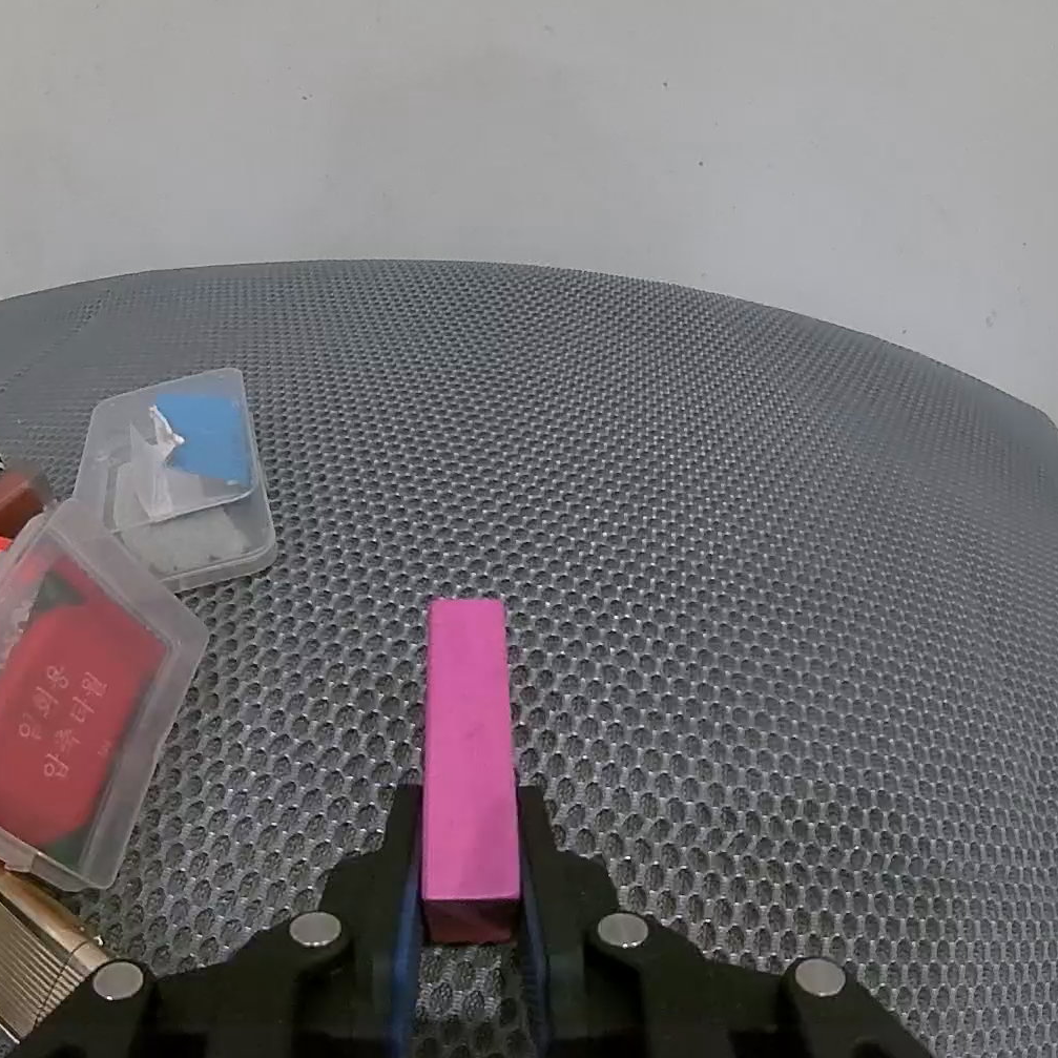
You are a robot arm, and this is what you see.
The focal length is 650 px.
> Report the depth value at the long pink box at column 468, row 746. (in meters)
about 0.118 m
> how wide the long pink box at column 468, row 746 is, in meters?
about 0.017 m
